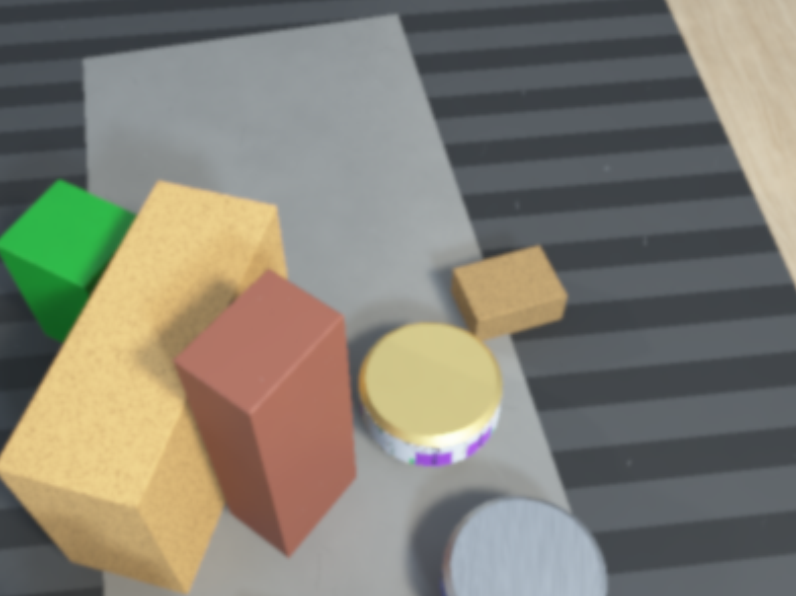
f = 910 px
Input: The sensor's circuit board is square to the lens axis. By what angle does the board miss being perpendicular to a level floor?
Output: 54 deg
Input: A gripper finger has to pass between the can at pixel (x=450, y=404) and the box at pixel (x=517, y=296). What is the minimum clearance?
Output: 1.3 cm
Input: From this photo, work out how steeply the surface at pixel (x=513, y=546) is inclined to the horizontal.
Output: 0 deg
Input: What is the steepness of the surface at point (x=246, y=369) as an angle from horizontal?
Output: 0 deg
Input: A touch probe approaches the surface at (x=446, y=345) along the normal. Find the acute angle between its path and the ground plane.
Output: 90 deg
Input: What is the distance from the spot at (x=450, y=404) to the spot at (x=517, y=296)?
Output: 9.5 cm
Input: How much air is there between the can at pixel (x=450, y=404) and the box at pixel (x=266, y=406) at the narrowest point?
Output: 2.2 cm
